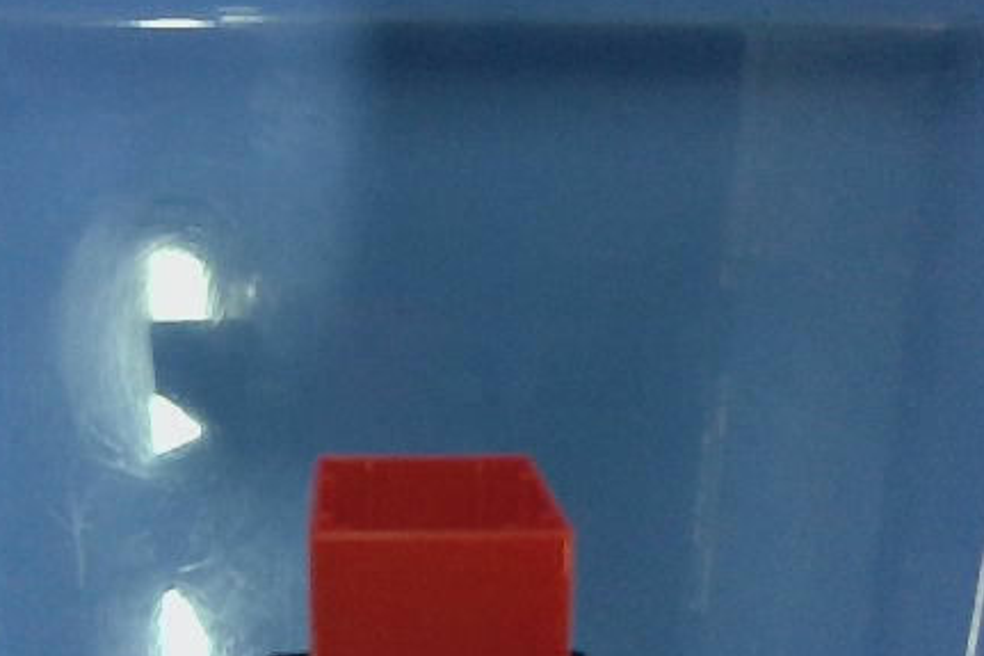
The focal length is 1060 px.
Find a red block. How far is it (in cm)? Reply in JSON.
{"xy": [434, 652], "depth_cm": 12.5}
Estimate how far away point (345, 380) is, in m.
0.21
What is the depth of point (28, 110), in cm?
19.7
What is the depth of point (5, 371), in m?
0.21
